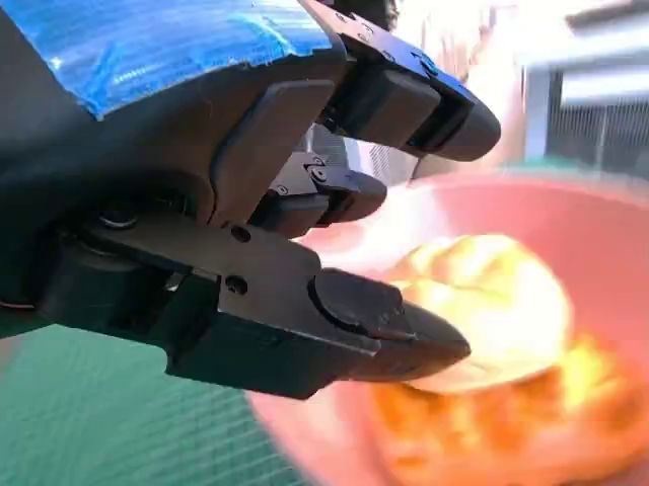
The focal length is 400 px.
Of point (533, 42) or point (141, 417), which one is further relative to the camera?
point (533, 42)

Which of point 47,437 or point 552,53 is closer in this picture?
point 47,437

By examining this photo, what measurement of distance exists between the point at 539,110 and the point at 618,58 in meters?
0.172

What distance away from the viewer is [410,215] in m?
0.241

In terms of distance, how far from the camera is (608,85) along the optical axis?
79.6 cm

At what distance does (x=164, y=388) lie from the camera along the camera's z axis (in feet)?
0.894

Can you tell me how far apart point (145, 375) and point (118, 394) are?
0.068 ft

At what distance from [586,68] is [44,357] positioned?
3.316 feet

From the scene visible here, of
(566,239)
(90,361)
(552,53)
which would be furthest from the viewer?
(552,53)

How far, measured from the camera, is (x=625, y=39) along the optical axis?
0.738m

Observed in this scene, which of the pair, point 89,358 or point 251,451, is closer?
point 251,451

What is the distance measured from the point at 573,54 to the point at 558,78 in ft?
0.216

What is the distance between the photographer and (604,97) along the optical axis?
0.808 metres

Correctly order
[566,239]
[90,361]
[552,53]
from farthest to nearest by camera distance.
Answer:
[552,53]
[90,361]
[566,239]

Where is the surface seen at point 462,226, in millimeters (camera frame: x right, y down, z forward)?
(84, -12, 237)

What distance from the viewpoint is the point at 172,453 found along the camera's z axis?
0.227 metres

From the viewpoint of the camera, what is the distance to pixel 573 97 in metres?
0.843

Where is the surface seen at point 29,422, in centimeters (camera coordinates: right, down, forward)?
(-20.0, 12.1, 26.9)

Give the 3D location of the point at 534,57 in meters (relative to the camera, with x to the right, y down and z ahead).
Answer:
(0.439, -0.392, 0.817)

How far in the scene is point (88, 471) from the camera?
227mm

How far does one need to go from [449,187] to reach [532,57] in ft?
2.536

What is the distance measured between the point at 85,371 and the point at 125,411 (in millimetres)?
68

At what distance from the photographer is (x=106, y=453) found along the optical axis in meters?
0.236
